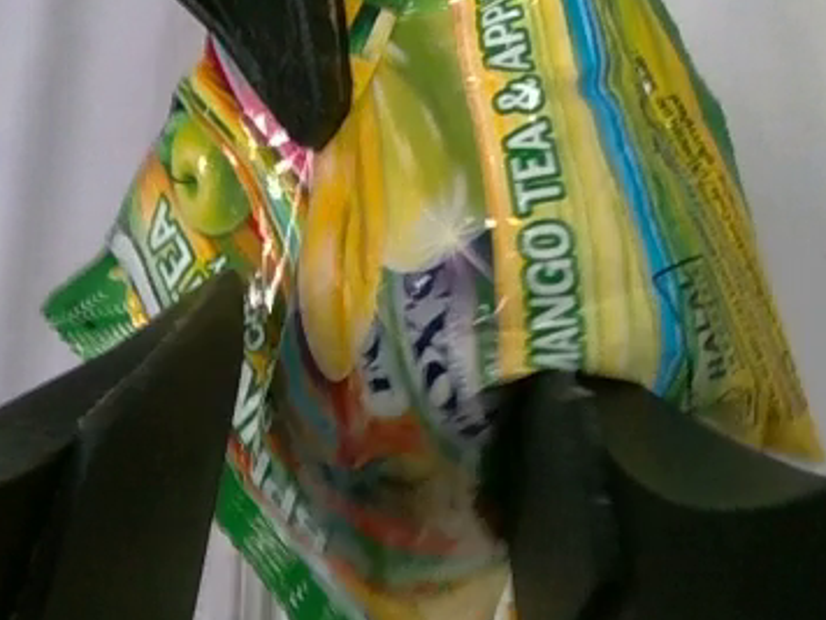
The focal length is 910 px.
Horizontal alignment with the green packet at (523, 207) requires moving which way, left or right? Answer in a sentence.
With respect to the fingers, the green packet at (523, 207) is located on the right.
